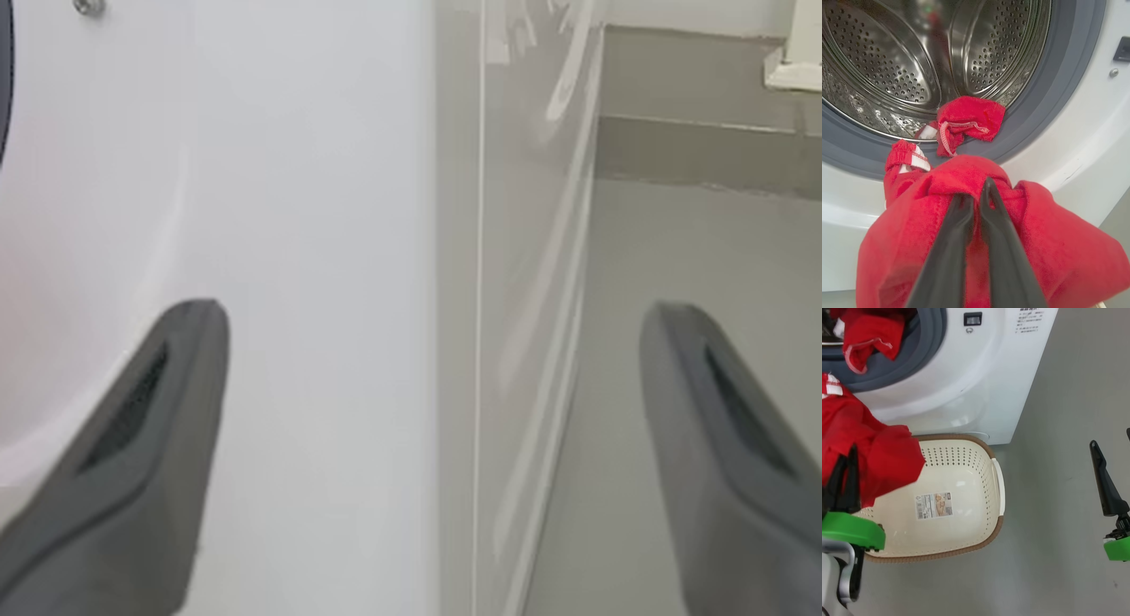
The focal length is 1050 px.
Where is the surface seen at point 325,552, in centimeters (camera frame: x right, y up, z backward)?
(-2.8, -8.0, -34.6)

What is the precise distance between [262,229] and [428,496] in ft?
0.324

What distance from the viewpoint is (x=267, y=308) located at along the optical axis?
29.3cm

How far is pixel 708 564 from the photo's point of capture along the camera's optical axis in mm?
89

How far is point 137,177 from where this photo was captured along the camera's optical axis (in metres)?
0.300

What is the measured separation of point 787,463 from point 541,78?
1.067 ft

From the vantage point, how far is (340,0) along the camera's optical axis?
23.5cm

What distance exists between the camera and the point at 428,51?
0.239m

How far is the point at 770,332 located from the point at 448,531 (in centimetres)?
59.9

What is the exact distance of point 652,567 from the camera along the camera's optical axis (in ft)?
2.191

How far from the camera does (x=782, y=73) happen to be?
42.58 inches

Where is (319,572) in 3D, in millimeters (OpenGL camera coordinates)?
(-31, -87, -352)

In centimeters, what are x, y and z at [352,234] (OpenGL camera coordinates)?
(-1.6, 1.9, -27.1)

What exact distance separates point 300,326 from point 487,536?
0.507 ft

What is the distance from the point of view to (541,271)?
18.71 inches

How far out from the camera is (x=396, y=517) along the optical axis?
327 millimetres
